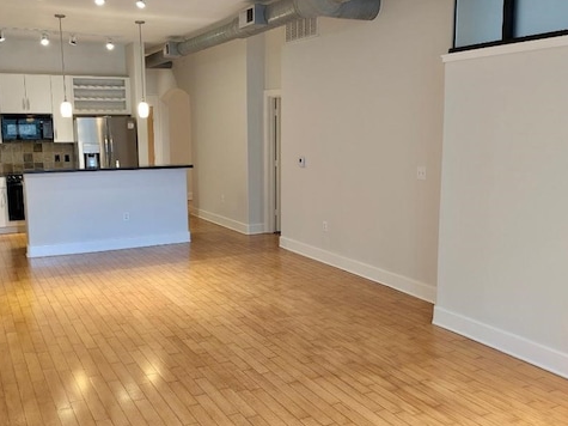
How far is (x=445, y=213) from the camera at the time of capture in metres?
4.40

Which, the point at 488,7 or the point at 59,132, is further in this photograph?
the point at 59,132

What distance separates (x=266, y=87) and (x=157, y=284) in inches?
141

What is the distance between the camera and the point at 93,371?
143 inches

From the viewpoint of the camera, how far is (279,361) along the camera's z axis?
3.82 meters

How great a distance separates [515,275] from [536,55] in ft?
4.73

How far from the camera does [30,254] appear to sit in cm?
694

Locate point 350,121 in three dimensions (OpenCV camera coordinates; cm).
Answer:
(70, -96, 599)

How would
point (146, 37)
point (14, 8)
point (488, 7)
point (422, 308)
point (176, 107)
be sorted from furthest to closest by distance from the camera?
point (176, 107) > point (146, 37) > point (14, 8) > point (422, 308) > point (488, 7)

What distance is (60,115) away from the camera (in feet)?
29.2

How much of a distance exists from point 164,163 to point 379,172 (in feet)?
21.7

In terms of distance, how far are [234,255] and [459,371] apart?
12.5 ft

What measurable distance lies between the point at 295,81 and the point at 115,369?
4.34 m

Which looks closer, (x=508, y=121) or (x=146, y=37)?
(x=508, y=121)

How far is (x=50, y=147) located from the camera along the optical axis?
29.9 ft

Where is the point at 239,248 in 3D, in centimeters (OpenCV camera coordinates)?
(-58, 46, 747)

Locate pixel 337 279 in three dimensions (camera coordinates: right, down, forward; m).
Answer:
(0.55, 0.69, 5.90)

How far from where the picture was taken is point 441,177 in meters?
4.42

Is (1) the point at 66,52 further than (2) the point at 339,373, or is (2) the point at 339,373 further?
(1) the point at 66,52

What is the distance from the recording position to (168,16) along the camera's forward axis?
6.94 meters

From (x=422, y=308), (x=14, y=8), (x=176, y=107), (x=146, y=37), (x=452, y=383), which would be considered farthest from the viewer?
(x=176, y=107)

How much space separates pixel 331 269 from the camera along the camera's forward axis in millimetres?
6306

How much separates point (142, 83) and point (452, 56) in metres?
6.14
